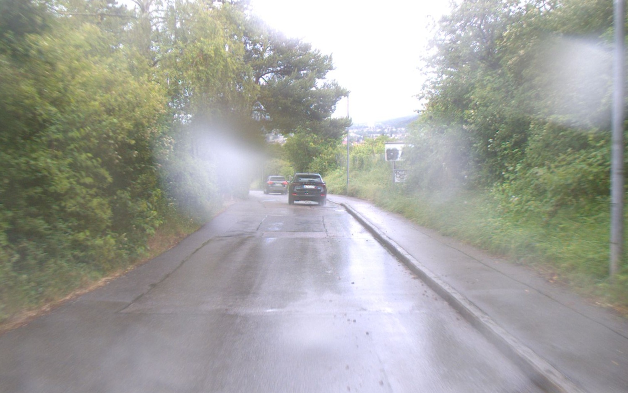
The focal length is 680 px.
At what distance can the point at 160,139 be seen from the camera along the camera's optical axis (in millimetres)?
11946

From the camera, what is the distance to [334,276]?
10.3 metres

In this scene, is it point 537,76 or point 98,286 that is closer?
point 98,286

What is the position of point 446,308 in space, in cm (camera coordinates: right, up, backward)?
(154, -123, -787)

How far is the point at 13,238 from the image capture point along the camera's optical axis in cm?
802

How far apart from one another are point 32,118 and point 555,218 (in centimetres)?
729

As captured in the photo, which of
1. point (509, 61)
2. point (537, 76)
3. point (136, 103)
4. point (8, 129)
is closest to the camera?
point (8, 129)

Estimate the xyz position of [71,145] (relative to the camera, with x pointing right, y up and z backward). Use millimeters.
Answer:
(-3444, 694, -9656)

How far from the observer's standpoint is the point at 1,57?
7478 mm

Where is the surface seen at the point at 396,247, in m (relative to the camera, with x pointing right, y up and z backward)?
(1.60, -0.95, -13.23)

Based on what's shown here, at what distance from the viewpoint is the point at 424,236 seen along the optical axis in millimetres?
14755

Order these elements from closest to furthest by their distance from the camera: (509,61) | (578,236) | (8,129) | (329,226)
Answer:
(8,129) < (578,236) < (509,61) < (329,226)

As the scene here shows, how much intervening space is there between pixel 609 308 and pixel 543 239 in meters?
2.99

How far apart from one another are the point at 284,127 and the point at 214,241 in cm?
2252

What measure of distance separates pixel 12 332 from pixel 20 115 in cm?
298

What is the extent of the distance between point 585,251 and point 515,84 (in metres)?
9.21

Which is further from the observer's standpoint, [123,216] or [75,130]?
[123,216]

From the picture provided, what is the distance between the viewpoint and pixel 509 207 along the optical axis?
12492 millimetres

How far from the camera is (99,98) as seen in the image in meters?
10.0

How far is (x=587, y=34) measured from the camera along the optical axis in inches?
524

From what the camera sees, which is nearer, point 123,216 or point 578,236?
point 578,236

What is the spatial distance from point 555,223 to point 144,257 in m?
7.01

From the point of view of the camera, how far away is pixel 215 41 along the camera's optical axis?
1518 centimetres
